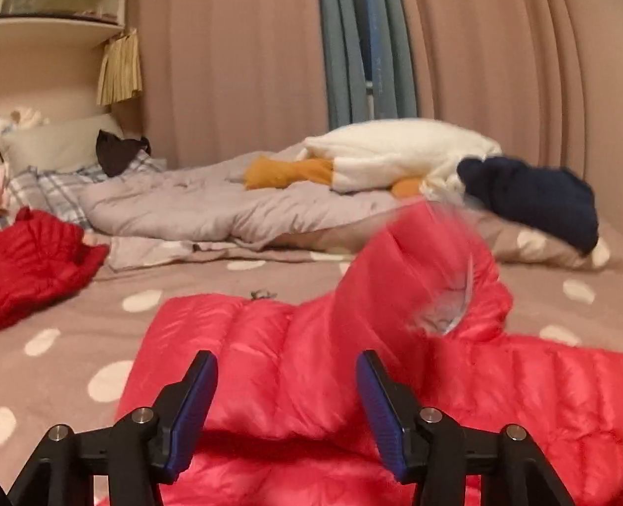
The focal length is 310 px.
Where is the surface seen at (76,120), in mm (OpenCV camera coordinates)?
(-960, -586, 910)

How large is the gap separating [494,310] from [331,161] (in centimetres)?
44.6

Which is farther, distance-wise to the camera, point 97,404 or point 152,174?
point 152,174

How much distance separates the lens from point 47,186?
642mm

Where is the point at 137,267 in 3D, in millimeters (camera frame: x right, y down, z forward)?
(-298, 20, 465)

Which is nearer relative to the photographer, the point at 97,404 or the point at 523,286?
the point at 97,404

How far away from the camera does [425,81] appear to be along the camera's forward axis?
0.909 metres

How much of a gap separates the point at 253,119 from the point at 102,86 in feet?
2.651

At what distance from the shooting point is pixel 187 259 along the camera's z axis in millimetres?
478

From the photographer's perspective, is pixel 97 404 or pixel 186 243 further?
pixel 186 243

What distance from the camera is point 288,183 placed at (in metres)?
0.644

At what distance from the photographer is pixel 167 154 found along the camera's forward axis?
127.0cm

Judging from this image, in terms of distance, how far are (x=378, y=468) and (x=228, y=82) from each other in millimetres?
1325

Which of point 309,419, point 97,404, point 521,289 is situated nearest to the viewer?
point 309,419

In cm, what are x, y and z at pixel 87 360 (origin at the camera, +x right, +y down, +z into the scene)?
(-24.2, 11.2, 25.0)

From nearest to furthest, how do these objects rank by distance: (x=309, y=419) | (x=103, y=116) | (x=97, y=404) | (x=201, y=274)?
(x=309, y=419) < (x=97, y=404) < (x=201, y=274) < (x=103, y=116)

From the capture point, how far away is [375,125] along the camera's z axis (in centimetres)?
61.6

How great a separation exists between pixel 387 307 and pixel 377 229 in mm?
313

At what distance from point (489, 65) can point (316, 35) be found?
2.140 feet

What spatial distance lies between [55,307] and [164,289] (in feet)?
0.655

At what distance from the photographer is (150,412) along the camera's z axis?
6.6 cm

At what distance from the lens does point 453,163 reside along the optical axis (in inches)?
21.44

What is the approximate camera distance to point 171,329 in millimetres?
204
